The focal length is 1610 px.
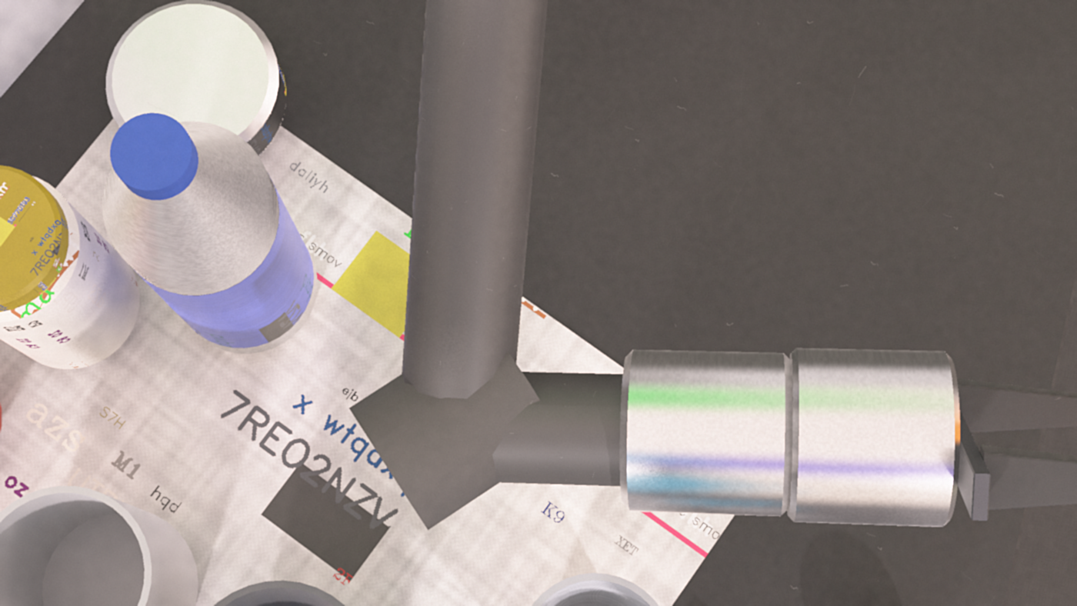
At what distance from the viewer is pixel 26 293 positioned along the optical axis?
2.179ft

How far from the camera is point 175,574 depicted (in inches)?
28.36

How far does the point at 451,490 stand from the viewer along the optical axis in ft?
2.099

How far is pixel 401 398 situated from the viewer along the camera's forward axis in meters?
0.641

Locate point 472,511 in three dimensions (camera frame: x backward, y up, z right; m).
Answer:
(-0.780, -0.101, -0.032)

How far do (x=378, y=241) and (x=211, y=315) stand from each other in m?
0.124

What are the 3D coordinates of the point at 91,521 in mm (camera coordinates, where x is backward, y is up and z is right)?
(-774, -105, -214)

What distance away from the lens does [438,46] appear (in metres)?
0.605

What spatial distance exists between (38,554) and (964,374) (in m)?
0.454

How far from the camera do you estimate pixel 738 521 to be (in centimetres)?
78.2

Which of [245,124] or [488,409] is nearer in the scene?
[488,409]

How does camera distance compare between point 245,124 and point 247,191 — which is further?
point 245,124

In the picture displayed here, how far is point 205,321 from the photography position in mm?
724

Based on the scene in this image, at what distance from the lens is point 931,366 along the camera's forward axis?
2.042 ft

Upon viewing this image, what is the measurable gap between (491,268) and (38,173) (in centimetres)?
30.9

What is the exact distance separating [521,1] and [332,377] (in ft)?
0.867

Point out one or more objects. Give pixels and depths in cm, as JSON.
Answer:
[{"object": "bottle", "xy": [208, 231], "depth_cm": 63.1}]

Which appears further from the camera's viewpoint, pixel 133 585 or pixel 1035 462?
pixel 133 585
